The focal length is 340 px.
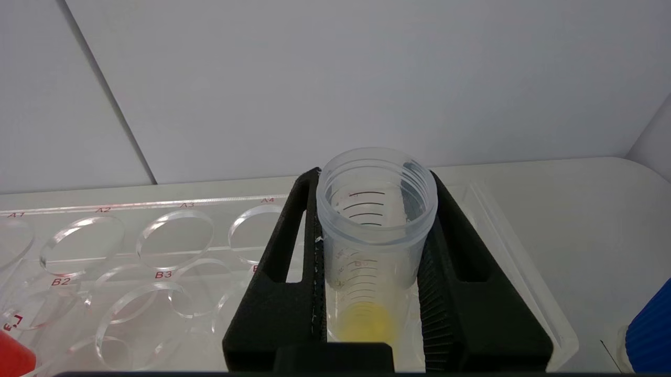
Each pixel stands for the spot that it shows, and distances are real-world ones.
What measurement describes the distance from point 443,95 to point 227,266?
184mm

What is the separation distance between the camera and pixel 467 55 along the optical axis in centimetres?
22.1

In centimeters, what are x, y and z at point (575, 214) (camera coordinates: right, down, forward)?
(16.9, 1.6, 24.1)

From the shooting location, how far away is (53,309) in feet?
0.626

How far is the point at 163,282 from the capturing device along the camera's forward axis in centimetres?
19.7

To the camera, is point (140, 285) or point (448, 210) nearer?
point (448, 210)

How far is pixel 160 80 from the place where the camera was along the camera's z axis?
21.3 cm

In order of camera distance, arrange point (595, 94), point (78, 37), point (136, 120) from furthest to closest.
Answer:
1. point (595, 94)
2. point (136, 120)
3. point (78, 37)

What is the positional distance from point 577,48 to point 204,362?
0.961ft

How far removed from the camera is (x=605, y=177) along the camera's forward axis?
272 mm

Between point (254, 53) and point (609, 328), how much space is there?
0.252m

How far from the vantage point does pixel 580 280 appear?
20.1 centimetres

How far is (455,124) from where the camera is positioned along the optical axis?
0.258 meters

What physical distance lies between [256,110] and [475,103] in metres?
0.157

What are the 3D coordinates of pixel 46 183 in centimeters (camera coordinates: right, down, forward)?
(-22.4, -0.8, 26.0)

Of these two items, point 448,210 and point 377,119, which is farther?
point 377,119

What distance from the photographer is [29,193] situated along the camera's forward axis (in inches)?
10.37
